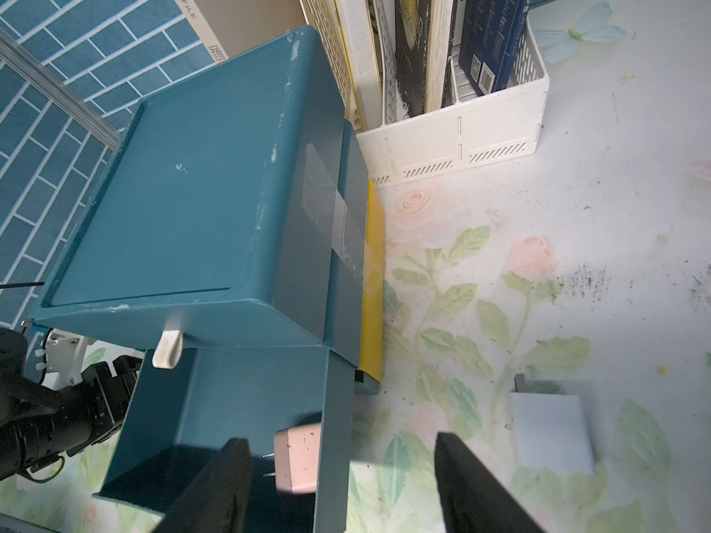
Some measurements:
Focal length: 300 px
Prompt: How far back from the lens is the spot at pixel column 130, row 151? Answer in centimetres. Answer in JSON.
Response: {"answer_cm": 23.7}

Prompt: distance the spot at pixel column 430, row 48 and the spot at pixel column 330, row 186
Answer in centimetres. Answer in JSON.
Response: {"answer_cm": 24.9}

Prompt: How far back from the lens is the spot at pixel column 389, row 20? Answer in centimetres. Answer in JSON.
Response: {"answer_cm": 43.7}

